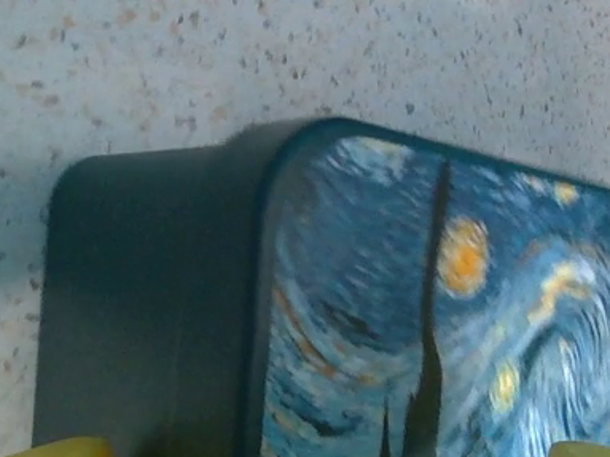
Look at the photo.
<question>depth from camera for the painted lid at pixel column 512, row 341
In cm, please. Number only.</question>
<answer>10.6</answer>
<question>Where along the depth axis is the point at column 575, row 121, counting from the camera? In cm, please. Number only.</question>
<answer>28.2</answer>
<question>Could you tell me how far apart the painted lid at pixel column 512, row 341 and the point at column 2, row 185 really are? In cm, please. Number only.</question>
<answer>10.1</answer>
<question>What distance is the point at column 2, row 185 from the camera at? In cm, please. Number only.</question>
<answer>12.2</answer>
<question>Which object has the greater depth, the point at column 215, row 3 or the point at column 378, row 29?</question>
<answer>point at column 378, row 29</answer>
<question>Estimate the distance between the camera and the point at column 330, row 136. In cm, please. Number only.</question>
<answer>7.6</answer>
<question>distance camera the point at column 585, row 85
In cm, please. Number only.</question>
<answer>28.8</answer>
